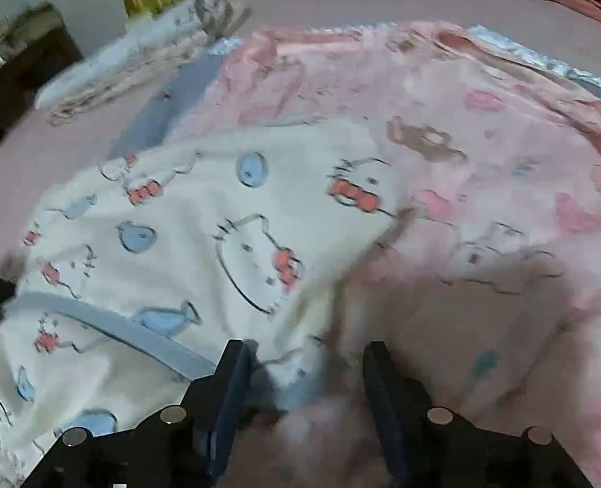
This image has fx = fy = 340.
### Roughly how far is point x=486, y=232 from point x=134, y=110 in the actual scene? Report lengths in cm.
Approx. 39.6cm

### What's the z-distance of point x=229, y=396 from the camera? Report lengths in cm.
Approx. 8.3cm

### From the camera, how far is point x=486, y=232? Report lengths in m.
Approx. 0.129m

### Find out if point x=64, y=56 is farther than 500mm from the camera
Yes

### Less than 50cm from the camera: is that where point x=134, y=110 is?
Yes

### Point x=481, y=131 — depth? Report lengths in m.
Approx. 0.189m

